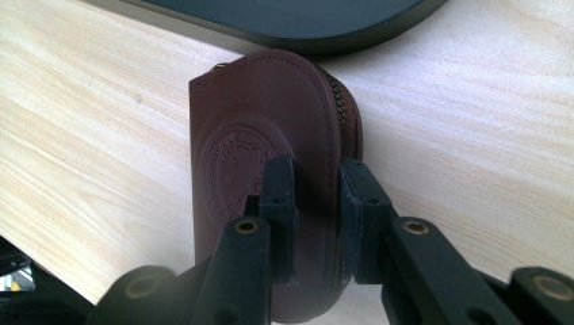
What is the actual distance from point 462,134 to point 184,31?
0.496ft

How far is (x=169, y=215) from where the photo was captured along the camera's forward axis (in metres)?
0.180

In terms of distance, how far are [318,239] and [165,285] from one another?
0.167 feet

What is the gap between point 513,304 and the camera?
0.179 ft

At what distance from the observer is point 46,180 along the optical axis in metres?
0.212

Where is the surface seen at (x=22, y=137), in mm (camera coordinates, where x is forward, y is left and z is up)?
(216, 195, 18)

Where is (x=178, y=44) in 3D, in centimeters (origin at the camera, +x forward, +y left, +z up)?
(16.6, 6.2, 6.7)

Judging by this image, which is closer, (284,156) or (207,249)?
(284,156)

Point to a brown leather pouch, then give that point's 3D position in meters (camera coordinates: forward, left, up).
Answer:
(271,156), at (0.103, 0.005, 0.002)

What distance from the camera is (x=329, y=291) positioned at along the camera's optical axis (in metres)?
0.099

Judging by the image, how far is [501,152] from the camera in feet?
0.405

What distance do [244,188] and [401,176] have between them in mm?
73

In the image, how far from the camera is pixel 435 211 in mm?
134

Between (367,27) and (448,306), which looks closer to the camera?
(448,306)

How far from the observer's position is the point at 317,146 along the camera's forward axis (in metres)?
0.094

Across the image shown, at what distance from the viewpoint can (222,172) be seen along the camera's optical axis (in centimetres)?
12.2

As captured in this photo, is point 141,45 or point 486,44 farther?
point 141,45

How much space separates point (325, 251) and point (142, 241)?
0.472ft
